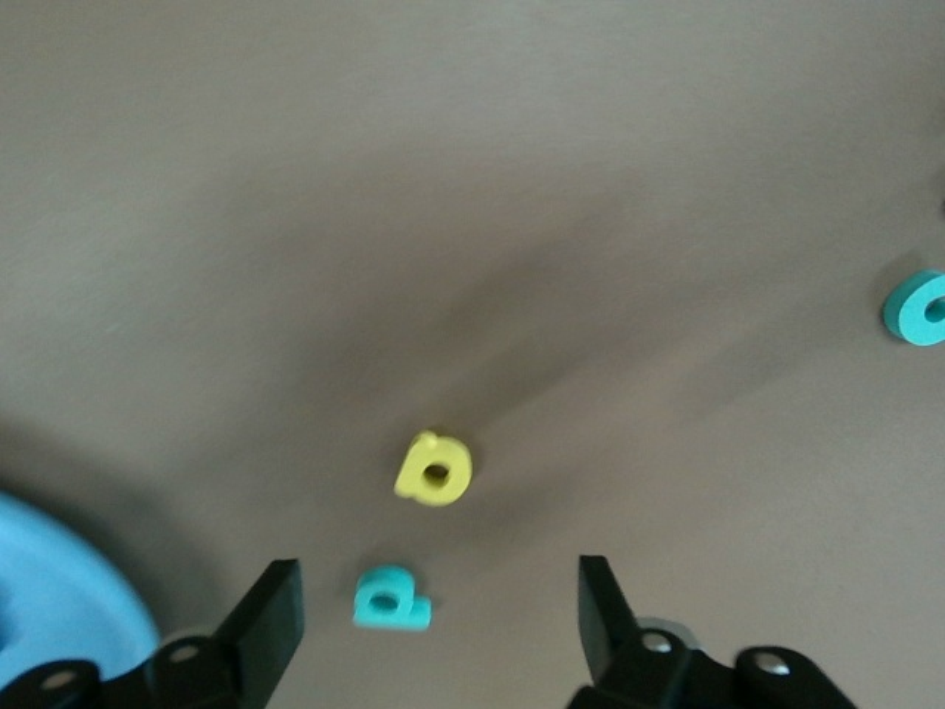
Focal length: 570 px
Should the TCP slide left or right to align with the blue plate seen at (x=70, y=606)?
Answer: Left
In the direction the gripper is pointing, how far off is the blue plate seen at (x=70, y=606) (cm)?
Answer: 5.7 centimetres
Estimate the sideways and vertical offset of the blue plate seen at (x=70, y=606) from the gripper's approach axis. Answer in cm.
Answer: Left by 15.1 centimetres / down by 4.0 centimetres
